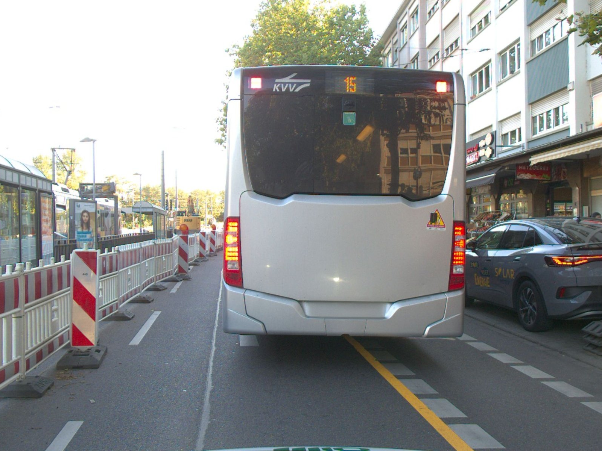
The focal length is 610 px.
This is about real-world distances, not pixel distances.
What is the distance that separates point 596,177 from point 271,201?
1628cm

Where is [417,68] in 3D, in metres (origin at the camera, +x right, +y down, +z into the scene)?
(1.20, -1.53, 6.23)

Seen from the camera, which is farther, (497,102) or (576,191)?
(497,102)

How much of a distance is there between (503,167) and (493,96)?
6.73 m

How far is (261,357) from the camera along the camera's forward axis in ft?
19.7

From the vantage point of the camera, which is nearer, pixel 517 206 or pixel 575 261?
pixel 575 261

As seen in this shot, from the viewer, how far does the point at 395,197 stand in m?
6.14

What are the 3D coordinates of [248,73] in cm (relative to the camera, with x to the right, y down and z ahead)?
(-53, -147, 612)

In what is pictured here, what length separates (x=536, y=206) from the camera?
74.9ft

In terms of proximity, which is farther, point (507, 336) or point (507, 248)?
point (507, 248)

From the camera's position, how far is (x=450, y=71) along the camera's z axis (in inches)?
244

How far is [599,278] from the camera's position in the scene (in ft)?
26.8

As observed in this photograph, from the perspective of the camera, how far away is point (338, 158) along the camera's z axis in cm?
612

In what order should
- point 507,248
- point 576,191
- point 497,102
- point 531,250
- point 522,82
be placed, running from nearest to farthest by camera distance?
point 531,250
point 507,248
point 576,191
point 522,82
point 497,102

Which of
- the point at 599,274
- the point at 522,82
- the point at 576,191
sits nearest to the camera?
the point at 599,274

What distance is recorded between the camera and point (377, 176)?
20.0 feet

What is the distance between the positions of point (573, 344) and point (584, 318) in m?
0.53

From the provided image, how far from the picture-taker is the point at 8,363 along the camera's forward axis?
16.5 feet

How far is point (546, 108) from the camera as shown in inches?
858

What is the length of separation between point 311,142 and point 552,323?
190 inches

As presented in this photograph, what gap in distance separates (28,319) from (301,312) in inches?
101

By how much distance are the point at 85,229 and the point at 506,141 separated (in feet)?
58.2

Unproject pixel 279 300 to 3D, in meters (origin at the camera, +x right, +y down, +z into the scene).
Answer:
(-0.21, 0.71, 6.04)
